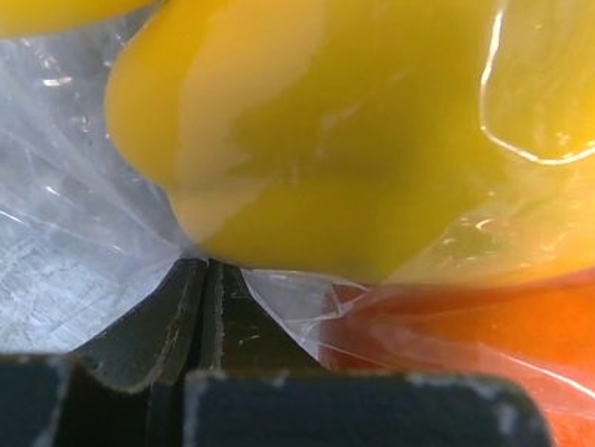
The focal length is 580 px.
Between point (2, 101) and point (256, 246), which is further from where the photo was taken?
point (2, 101)

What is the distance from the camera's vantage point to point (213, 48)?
8.3 cm

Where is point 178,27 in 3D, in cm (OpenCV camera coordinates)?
(-1.8, -3.0, 8.6)

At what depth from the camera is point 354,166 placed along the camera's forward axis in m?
0.093

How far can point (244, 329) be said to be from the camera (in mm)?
92

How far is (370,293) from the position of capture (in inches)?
4.41

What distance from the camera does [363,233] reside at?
9.9cm

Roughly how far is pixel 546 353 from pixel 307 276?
4.6 centimetres

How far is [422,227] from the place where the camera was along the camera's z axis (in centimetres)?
9.7

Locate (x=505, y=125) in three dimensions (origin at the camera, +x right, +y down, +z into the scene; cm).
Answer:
(3.0, -1.4, 8.6)

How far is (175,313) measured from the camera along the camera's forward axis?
0.097m

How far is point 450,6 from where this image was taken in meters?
0.078

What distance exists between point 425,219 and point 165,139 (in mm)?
44

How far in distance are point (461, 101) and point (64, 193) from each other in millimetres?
104

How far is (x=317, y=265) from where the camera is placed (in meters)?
0.105

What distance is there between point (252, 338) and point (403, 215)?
0.103ft

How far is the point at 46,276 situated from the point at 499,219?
0.122m

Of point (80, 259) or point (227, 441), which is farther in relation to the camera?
point (80, 259)

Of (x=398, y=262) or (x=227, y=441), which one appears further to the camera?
(x=398, y=262)

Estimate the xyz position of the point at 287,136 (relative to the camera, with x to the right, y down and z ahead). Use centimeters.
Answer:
(-0.2, -1.3, 9.0)

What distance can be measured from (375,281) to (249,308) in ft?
0.075

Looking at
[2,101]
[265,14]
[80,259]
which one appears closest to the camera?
[265,14]

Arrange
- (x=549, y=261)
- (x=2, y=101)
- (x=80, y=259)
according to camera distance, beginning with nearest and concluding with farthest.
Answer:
(x=549, y=261) → (x=2, y=101) → (x=80, y=259)
